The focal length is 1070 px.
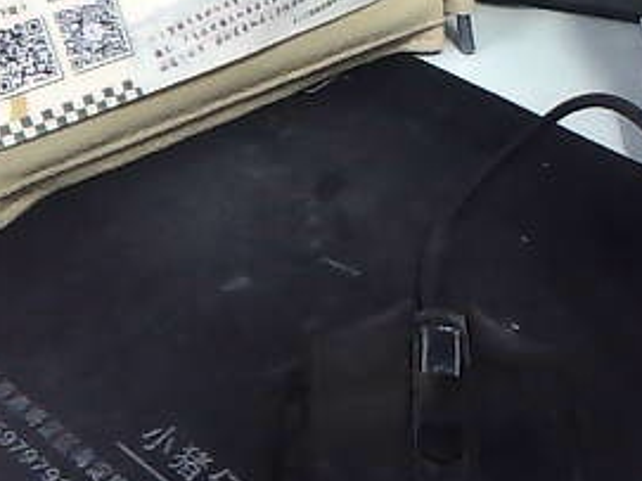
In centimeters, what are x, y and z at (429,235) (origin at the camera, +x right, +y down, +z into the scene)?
(3.0, -0.1, 30.1)

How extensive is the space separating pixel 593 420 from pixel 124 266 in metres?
0.13

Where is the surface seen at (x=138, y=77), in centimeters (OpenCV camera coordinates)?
(-5.1, -4.6, 30.4)

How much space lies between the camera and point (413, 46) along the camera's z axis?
361mm

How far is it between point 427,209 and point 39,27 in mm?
118

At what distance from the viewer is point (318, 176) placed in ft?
1.05

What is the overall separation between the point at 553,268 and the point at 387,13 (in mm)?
106

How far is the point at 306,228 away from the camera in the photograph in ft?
0.99

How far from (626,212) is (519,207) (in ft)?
0.10

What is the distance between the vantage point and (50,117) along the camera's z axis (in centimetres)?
29.4

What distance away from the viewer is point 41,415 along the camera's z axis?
0.845ft

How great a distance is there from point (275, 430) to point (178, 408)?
0.078ft

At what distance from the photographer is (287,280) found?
28.9 cm

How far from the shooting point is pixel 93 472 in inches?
9.70

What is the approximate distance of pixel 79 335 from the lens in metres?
0.28

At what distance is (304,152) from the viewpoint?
0.33 meters

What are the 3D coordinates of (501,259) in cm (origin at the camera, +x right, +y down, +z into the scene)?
(4.9, 0.5, 29.5)

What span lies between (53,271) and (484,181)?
122 millimetres
